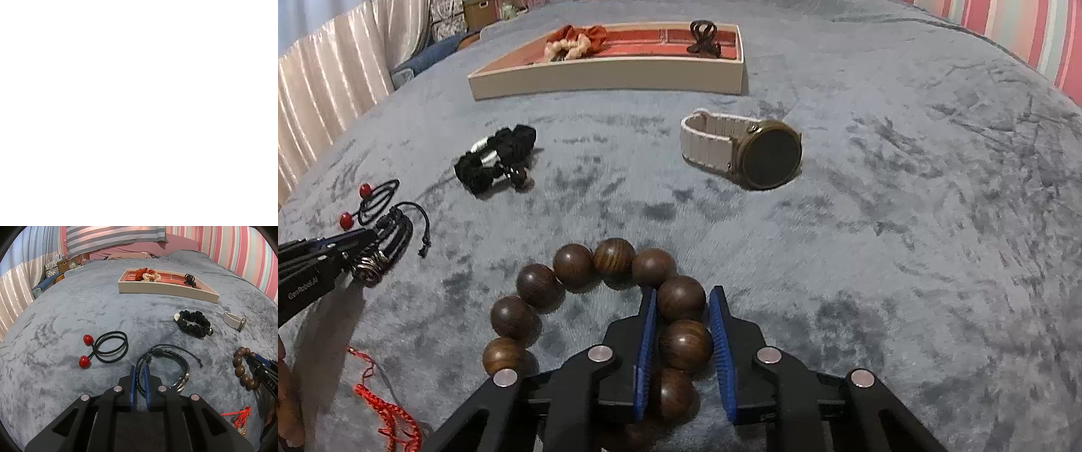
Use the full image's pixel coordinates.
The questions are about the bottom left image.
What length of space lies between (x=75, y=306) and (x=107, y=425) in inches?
11.31

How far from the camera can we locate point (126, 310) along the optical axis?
0.709 feet

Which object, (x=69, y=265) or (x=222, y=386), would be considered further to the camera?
(x=69, y=265)

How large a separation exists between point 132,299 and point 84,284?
11.45 inches

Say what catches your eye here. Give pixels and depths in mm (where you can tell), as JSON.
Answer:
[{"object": "braided cord bracelet", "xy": [161, 365]}, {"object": "tray", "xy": [166, 291], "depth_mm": 272}]

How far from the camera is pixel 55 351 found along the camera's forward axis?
0.142 metres

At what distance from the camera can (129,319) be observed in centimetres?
19.4

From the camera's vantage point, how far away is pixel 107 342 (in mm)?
157

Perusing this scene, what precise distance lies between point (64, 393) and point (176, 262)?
1.560 m

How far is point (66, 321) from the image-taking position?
19.7cm

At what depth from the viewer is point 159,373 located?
12.5 centimetres

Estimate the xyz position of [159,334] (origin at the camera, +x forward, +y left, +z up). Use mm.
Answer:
(166, -32, 8)

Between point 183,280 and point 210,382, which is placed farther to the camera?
point 183,280

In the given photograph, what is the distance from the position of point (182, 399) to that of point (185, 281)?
482mm

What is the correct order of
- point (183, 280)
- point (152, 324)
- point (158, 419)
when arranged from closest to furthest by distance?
1. point (158, 419)
2. point (152, 324)
3. point (183, 280)

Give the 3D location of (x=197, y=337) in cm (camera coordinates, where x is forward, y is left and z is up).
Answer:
(16.4, -9.9, 0.5)

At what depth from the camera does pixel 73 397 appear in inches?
3.89

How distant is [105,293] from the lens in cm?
28.6
